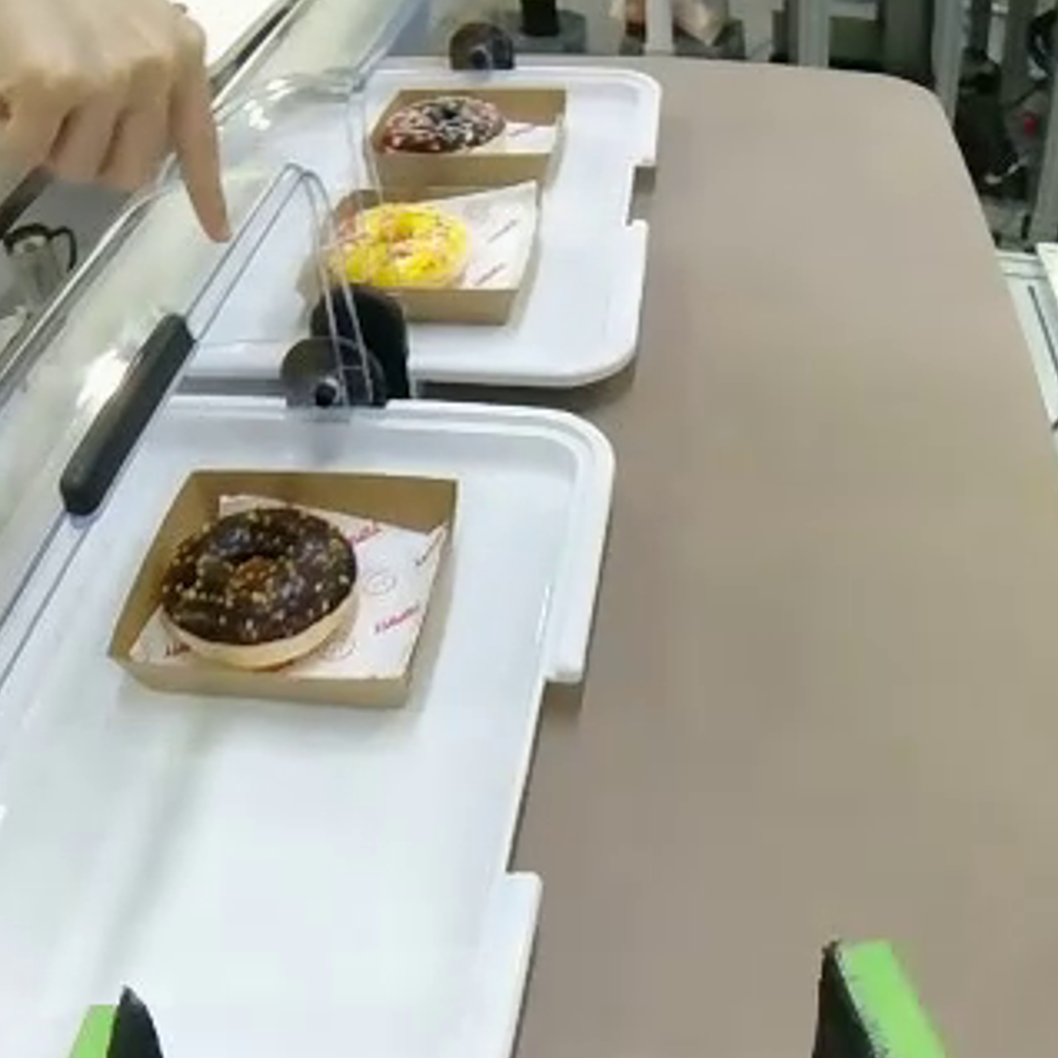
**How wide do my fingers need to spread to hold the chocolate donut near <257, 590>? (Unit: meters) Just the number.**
0.09

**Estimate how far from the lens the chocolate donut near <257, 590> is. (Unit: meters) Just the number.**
0.54

